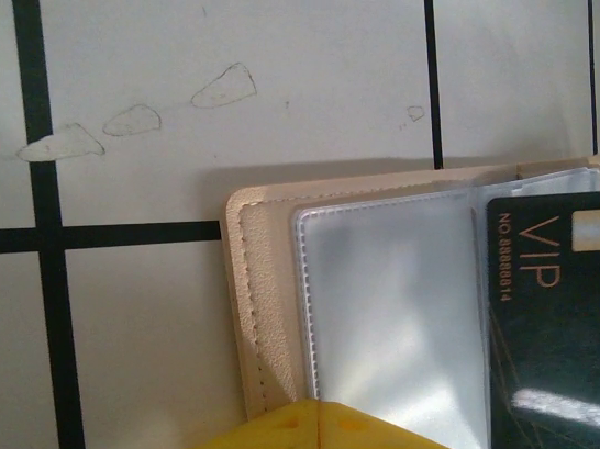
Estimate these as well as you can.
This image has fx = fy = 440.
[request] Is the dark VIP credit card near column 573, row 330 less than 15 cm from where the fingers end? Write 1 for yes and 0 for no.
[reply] 1
